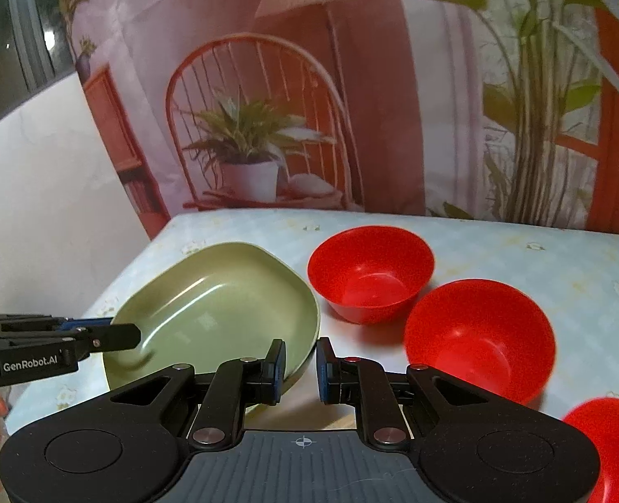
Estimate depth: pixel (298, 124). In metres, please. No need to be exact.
around 0.49 metres
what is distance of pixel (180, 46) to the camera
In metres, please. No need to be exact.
around 0.46 metres
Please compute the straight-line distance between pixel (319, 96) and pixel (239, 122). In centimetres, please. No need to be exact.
around 17 centimetres
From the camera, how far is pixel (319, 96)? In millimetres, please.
around 441 millimetres
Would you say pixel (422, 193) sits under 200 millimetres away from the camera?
no
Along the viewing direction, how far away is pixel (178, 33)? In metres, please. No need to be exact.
around 0.44 metres
